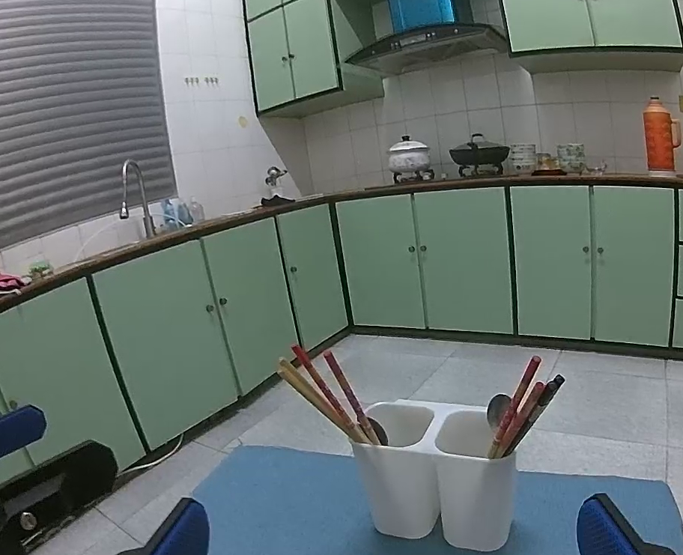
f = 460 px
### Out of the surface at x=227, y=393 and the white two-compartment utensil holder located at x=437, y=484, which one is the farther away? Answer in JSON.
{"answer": "surface at x=227, y=393"}

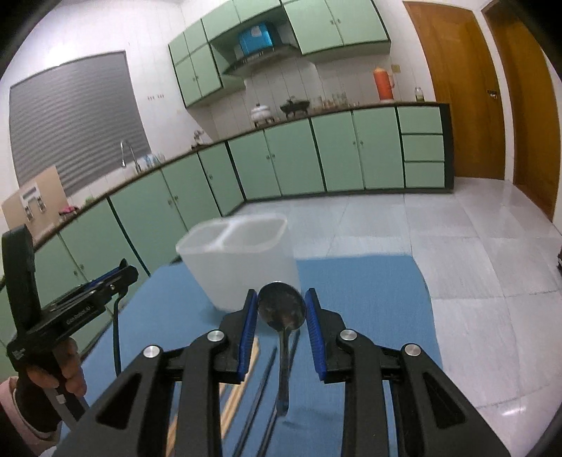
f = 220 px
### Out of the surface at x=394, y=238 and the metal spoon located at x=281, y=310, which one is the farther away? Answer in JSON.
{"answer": "surface at x=394, y=238"}

